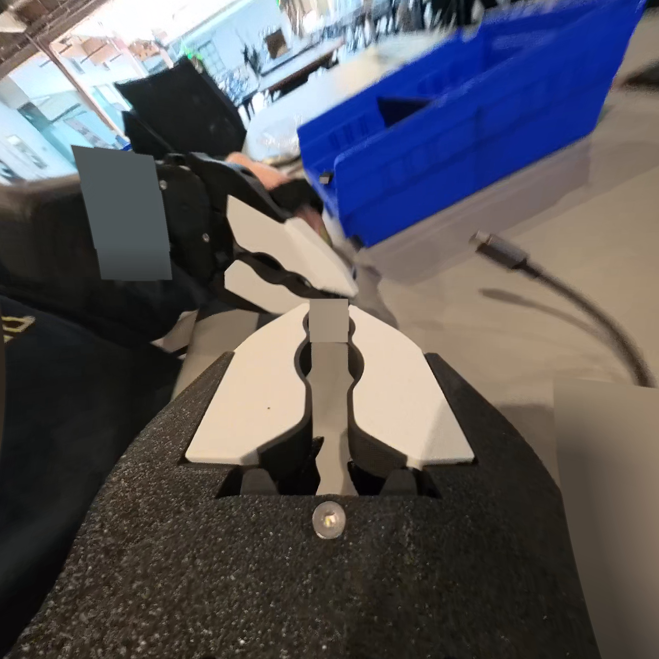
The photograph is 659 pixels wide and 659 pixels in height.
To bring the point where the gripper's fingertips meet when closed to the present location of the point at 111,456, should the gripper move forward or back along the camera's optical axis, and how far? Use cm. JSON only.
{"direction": "forward", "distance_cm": 7.5}

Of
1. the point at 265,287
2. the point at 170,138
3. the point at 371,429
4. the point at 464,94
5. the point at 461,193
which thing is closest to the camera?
the point at 371,429

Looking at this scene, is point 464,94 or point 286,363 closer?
point 286,363

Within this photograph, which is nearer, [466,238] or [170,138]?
[466,238]

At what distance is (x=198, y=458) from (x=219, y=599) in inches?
1.10

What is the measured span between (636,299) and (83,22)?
728.2 centimetres

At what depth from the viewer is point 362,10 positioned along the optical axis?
13.616 ft

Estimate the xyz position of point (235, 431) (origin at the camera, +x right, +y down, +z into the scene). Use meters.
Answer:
(-0.023, 0.025, 0.068)

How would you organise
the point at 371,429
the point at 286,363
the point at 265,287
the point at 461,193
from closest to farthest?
the point at 371,429
the point at 286,363
the point at 265,287
the point at 461,193

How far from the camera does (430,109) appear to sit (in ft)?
0.756

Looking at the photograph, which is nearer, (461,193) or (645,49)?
(461,193)

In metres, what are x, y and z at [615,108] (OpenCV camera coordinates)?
(0.317, -0.244, 0.306)

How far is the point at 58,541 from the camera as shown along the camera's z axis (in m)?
0.175

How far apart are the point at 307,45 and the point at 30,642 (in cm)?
434.7

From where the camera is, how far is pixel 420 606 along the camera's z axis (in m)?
0.039

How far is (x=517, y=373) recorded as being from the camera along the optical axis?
17.5cm

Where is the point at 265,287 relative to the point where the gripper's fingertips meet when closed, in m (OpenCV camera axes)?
(-0.041, -0.017, 0.036)

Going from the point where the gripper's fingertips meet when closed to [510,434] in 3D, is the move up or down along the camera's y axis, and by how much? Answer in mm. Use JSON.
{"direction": "down", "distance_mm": 36}

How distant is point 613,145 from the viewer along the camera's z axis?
0.271m

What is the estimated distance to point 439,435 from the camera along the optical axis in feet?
0.221

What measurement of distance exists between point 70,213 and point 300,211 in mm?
117

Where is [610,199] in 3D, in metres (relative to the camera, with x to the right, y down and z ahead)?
(0.236, -0.109, 0.232)

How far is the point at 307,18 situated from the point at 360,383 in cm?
678.9

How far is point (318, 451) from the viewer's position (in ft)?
0.628

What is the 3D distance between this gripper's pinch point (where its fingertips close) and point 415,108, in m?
0.316

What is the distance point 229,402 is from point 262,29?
20.733 feet

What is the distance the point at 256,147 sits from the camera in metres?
0.878
